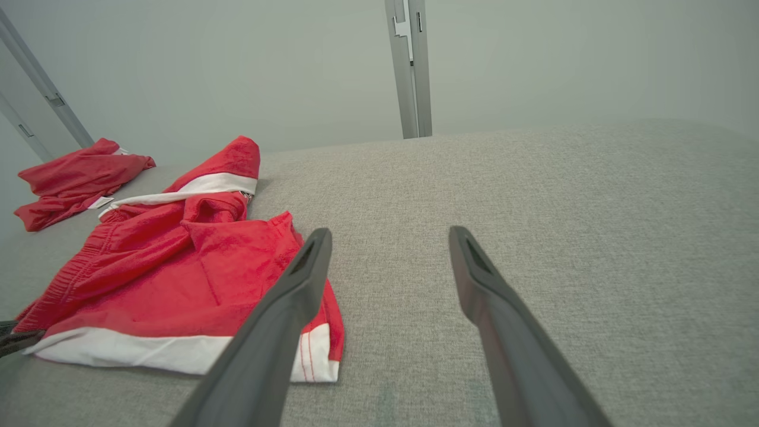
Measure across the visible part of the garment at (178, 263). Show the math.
Actual size ~ 22.5 cm
Edge pixels: (94, 365), (258, 167)
Apparent size = sqrt((258 - 94)**2 + (365 - 167)**2) = 257 px
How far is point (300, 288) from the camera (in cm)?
8.2
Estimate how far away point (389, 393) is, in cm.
15.7
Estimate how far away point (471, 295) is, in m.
0.082
